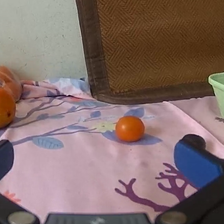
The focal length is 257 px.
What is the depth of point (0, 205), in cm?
6.3
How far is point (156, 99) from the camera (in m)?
0.421
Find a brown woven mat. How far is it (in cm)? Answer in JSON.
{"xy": [167, 11], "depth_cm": 47.2}
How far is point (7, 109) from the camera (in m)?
0.328
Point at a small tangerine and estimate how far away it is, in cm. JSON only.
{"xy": [129, 129], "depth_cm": 27.9}
